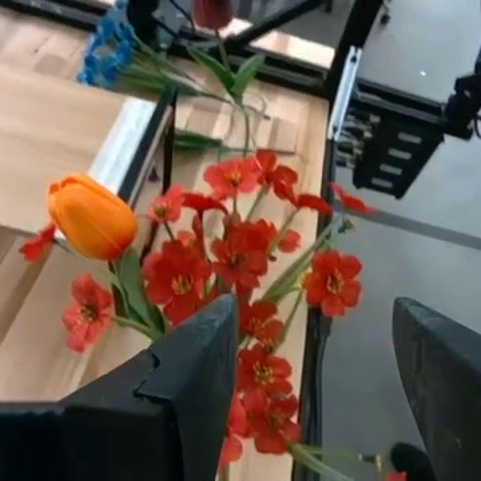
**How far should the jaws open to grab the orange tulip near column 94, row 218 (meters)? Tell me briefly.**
The physical width of the orange tulip near column 94, row 218 comes out to 0.029 m.

